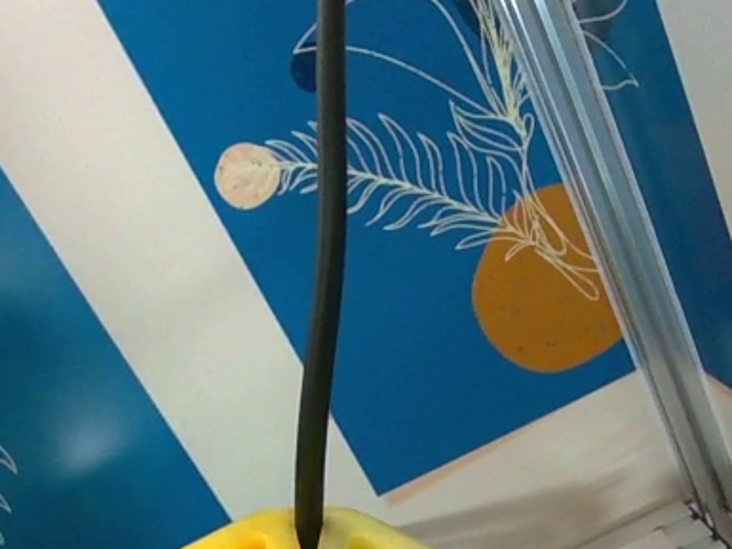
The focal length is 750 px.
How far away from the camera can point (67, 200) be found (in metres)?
0.546

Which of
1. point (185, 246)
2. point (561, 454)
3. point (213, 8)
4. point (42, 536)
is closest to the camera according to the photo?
point (213, 8)

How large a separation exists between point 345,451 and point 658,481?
0.296 metres

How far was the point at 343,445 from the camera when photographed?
0.645m

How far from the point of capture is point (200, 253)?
57.5 centimetres

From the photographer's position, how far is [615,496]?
706 mm

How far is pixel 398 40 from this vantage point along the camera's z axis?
0.553m

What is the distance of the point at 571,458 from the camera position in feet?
2.251

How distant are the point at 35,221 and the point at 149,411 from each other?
0.591 ft

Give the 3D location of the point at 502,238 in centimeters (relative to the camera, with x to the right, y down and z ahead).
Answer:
(10.8, -2.9, 61.2)

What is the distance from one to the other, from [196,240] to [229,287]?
4.6 centimetres

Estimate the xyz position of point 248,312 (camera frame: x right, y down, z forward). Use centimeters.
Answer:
(-9.5, 3.1, 59.5)

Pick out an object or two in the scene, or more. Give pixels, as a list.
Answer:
- dark cable (324, 211)

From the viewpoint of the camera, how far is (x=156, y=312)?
0.583 meters

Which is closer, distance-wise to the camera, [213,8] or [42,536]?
[213,8]

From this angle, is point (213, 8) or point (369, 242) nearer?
point (213, 8)

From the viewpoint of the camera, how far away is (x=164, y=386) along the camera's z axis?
60.3 centimetres

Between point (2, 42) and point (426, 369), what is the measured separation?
413mm
